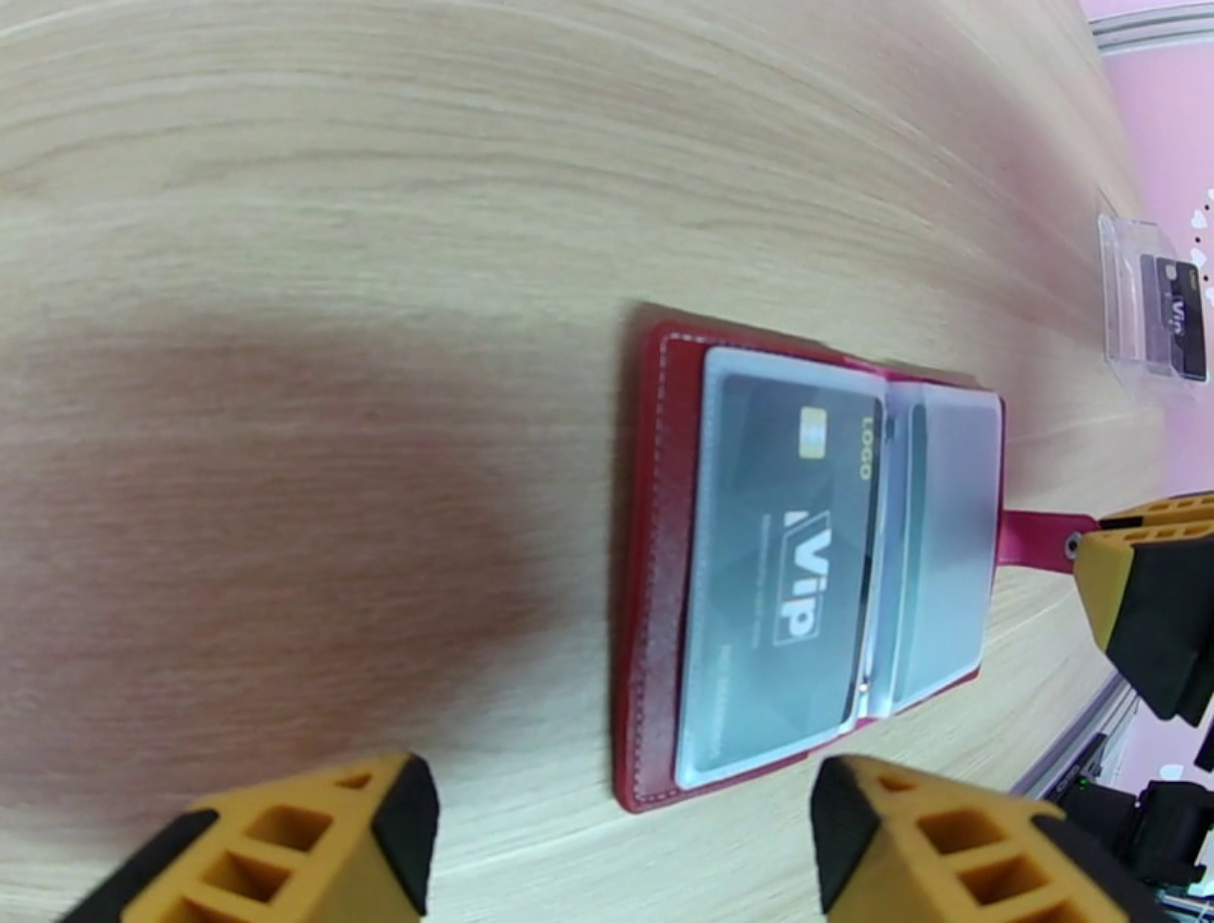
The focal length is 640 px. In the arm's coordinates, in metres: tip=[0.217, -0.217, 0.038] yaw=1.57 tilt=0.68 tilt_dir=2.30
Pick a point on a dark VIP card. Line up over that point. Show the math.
Dark VIP card: pixel (789, 430)
Where the gripper would land: (536, 716)
Error right in the picture ≈ 0.054 m
Error up in the picture ≈ 0.055 m
Picture right, in the arm's axes = (cos(yaw), sin(yaw)) = (cos(1.57), sin(1.57)) = (0.001, 1.000)
Picture up, in the arm's axes = (-sin(yaw), cos(yaw)) = (-1.000, 0.001)
Move = error right · picture right + error up · picture up = 0.054 · (0.001, 1.000) + 0.055 · (-1.000, 0.001) = (-0.055, 0.054) m
New position = tip + move = (0.217, -0.217) + (-0.055, 0.054) = (0.162, -0.163) m
Distance to move = √((-0.055)² + 0.054²) = 0.077 m
Lined up before moving (within 0.02 m)? 0.077 ≥ 0.02, so no
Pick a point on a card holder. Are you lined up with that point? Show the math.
Card holder: pixel (676, 348)
Where the gripper would land: (536, 716)
Error right in the picture ≈ 0.026 m
Error up in the picture ≈ 0.070 m
Picture right, in the arm's axes = (cos(yaw), sin(yaw)) = (cos(1.57), sin(1.57)) = (0.001, 1.000)
Picture up, in the arm's axes = (-sin(yaw), cos(yaw)) = (-1.000, 0.001)
Move = error right · picture right + error up · picture up = 0.026 · (0.001, 1.000) + 0.070 · (-1.000, 0.001) = (-0.070, 0.026) m
New position = tip + move = (0.217, -0.217) + (-0.070, 0.026) = (0.147, -0.191) m
Distance to move = √((-0.070)² + 0.026²) = 0.075 m
Lined up (within 0.02 m)? 0.075 ≥ 0.02, so no
